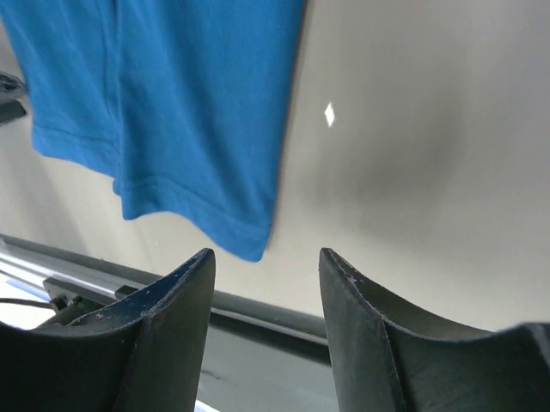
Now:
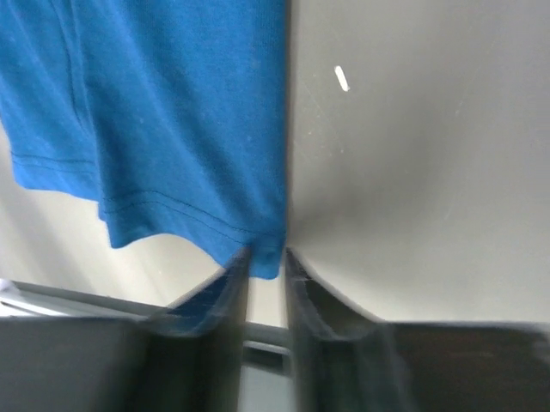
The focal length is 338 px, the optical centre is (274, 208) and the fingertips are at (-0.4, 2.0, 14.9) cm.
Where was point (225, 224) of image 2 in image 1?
[223, 212]
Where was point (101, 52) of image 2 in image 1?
[137, 57]
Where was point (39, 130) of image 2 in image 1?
[65, 107]
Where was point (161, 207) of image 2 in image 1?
[169, 190]
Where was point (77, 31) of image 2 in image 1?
[119, 37]
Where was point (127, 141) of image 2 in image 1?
[148, 132]
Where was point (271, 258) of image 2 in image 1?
[258, 245]
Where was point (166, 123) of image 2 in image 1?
[184, 123]
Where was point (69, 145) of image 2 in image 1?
[91, 124]
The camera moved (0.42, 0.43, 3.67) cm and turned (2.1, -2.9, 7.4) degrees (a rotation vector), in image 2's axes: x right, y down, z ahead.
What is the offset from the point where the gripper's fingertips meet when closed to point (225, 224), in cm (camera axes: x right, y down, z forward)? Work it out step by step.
Same point in image 1: (223, 212)
Lens distortion: small
Without the rotation = (223, 212) rotated by (-2.1, 2.9, -7.4) degrees = (242, 230)
Disparity in x = 242 - 225 = 17 px
Pixels from centre = 242 - 274 = -32 px
Depth = (focal length * move right - pixels from centre * move ahead) / disparity = (338 * 0.42 - (-32) * 3.67) / 17 = (141.96 - (-117.44)) / 17 = 259.4 / 17 = 15.3 cm
Right of the camera = (x - centre x) * depth / focal length = (225 - 274) * 15.3 / 338 = -2.2 cm
Down from the camera = (y - centre y) * depth / focal length = (224 - 208) * 15.3 / 338 = 0.7 cm
Offset = (right, down, depth) - fingertips = (-2.2, 0.7, 15.3) - (-0.4, 2.0, 14.9) = (-1.8, -1.3, 0.4) cm
Between the fingers? maybe
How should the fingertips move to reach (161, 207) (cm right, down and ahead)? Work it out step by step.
Same point in image 1: (169, 190)
Lens distortion: small
Without the rotation = (169, 190) rotated by (-2.1, 2.9, -7.4) degrees = (187, 215)
Disparity in x = 187 - 161 = 26 px
Pixels from centre = 187 - 274 = -87 px
Depth = (focal length * move right - pixels from centre * move ahead) / disparity = (338 * 0.42 - (-87) * 3.67) / 26 = (141.96 - (-319.29)) / 26 = 461.25 / 26 = 17.7 cm
Right of the camera = (x - centre x) * depth / focal length = (161 - 274) * 17.7 / 338 = -5.9 cm
Down from the camera = (y - centre y) * depth / focal length = (207 - 208) * 17.7 / 338 = -0.1 cm
Offset = (right, down, depth) - fingertips = (-5.9, -0.1, 17.7) - (-0.4, 2.0, 14.9) = (-5.5, -2.1, 2.8) cm
Between the fingers? no
